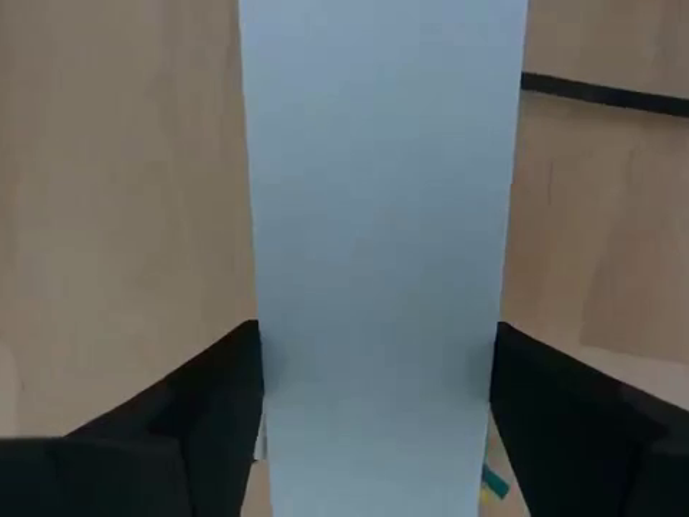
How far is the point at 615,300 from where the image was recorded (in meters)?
0.155

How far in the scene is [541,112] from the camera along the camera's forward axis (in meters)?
0.148

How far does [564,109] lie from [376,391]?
106 mm

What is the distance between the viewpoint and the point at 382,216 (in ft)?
0.325

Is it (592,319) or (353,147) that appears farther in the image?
(592,319)

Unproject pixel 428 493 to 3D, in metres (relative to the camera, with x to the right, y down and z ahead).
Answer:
(0.020, 0.057, 0.113)

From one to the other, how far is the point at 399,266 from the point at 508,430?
0.039 meters

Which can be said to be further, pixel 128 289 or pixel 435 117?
pixel 128 289

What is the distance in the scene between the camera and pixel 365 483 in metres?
0.114

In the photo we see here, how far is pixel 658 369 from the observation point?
0.514ft

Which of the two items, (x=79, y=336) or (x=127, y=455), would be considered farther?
(x=79, y=336)

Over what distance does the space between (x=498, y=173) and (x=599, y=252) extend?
3.03 inches

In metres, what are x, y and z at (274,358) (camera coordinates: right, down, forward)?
(-0.016, 0.022, 0.104)

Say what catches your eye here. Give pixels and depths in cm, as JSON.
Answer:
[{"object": "flat white cover strip", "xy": [379, 187], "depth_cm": 9.8}]

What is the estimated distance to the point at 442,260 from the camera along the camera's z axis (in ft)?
0.328

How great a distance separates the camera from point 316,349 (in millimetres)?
104

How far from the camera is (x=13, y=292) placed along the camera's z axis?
19.2 centimetres

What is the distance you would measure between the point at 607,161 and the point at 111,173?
0.570ft
